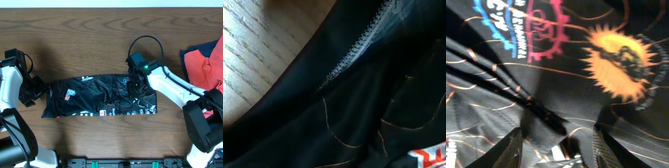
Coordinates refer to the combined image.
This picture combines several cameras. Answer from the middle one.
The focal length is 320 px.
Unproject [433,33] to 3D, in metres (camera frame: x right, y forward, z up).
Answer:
(0.044, 0.151, 0.023)

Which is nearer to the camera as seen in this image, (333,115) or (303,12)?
(303,12)

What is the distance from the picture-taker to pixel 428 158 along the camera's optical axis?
0.569 feet

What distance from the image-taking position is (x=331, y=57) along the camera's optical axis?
15.1 centimetres

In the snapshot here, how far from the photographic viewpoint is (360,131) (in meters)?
0.159

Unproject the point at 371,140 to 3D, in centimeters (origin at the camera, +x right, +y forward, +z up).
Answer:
(1.7, 16.2, -2.7)

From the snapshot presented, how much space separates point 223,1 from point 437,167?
5.43 inches

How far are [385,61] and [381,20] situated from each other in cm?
2.0

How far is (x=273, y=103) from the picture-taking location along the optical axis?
16.1 centimetres

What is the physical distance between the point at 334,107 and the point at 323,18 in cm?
4.5

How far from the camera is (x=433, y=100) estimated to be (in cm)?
15.3

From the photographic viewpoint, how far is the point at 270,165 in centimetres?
17.8

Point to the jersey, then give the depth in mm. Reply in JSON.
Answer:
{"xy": [435, 68], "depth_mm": 149}

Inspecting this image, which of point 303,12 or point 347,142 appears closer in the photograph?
point 303,12

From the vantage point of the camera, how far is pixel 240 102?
16.1 centimetres

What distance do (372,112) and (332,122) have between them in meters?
0.022

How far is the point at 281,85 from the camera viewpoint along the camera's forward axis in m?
0.157
